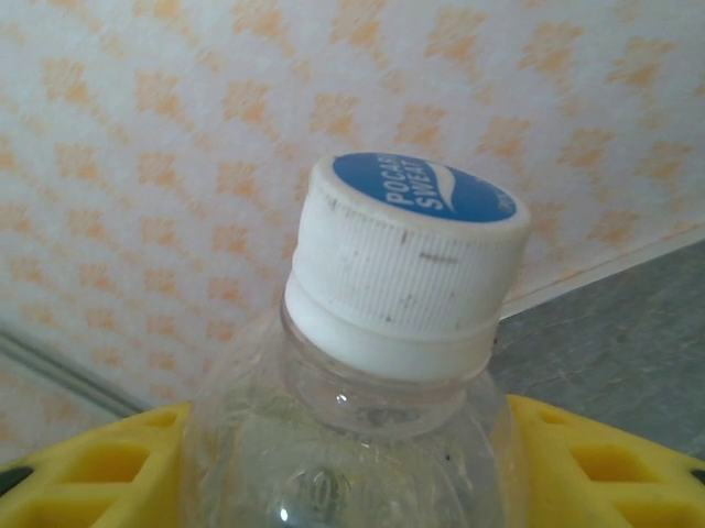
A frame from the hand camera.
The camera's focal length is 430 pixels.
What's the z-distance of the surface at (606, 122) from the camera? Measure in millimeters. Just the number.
461
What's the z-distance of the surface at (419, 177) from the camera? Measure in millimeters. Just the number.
79
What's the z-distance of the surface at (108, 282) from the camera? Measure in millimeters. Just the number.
628
